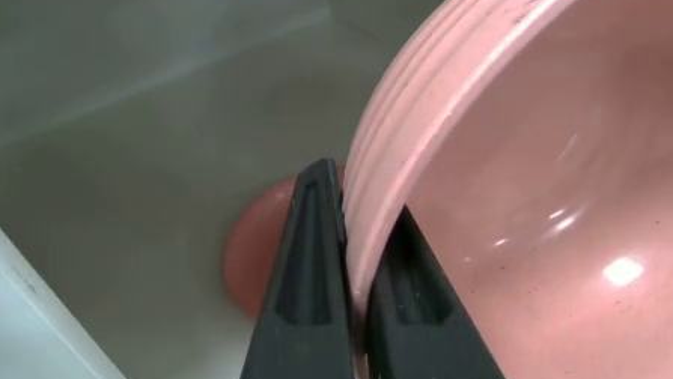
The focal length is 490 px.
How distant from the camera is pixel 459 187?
0.497 ft

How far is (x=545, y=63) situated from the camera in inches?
5.40

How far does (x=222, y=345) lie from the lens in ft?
1.13

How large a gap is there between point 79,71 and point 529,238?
0.51m

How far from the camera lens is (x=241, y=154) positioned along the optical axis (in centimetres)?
48.3

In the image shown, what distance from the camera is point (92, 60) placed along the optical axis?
1.704 ft

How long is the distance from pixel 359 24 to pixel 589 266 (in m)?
0.52

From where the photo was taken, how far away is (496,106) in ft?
0.47

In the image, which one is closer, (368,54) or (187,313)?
(187,313)

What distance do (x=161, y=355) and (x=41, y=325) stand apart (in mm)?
238

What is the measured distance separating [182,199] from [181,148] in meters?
0.08

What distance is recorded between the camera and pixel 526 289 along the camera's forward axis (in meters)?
0.16

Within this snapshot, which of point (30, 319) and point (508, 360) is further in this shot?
point (508, 360)

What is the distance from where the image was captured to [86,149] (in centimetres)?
49.8

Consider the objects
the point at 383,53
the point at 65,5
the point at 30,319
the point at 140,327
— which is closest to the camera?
the point at 30,319

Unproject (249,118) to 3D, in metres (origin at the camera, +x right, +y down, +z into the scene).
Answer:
(-0.092, -0.075, 0.524)

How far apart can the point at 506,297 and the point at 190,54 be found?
0.51 metres

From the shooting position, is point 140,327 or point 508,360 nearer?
point 508,360

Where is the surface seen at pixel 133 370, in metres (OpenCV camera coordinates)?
(-0.141, 0.126, 0.331)

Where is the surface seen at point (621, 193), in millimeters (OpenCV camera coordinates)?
(91, 1, 162)

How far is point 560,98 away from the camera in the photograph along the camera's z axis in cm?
14.7

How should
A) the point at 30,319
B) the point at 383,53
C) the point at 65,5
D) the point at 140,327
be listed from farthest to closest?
the point at 383,53 → the point at 65,5 → the point at 140,327 → the point at 30,319

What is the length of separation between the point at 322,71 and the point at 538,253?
1.478 feet
